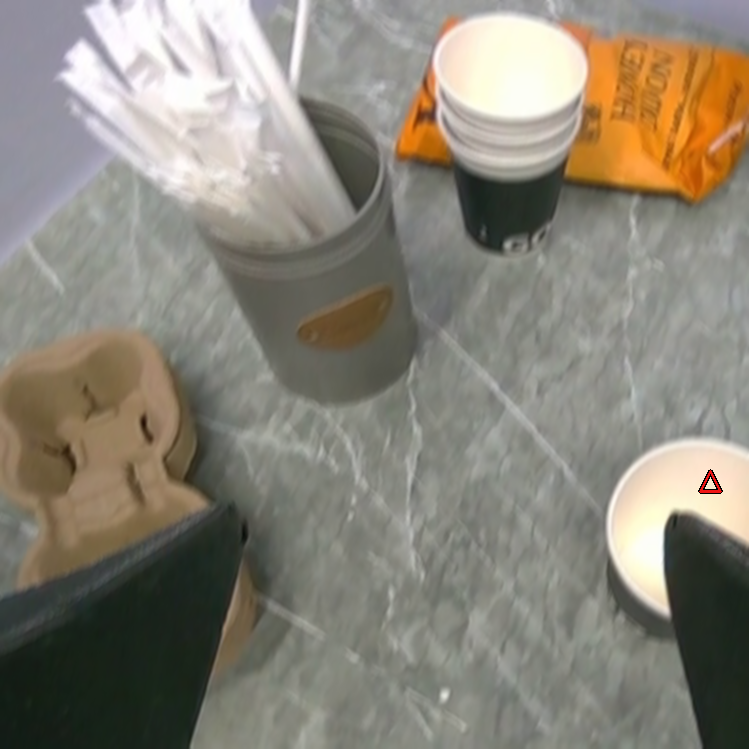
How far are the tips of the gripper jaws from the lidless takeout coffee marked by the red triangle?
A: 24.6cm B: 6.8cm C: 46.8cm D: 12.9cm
A: 24.6cm

